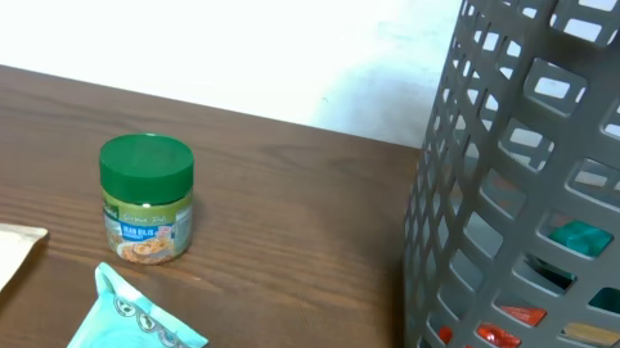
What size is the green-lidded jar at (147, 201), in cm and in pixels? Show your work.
Actual size: about 10.0 cm
Edge pixels: (147, 134), (147, 263)
Size in the image = 263 - 134 = 129 px
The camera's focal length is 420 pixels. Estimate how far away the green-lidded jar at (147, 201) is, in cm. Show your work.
Depth = focal length * actual size / size in the image = 420 * 10.0 / 129 = 32.6 cm
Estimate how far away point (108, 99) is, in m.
0.556
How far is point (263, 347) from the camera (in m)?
0.293
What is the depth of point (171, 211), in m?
0.309
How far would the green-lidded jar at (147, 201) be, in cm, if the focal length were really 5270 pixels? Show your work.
Depth = focal length * actual size / size in the image = 5270 * 10.0 / 129 = 408.5 cm
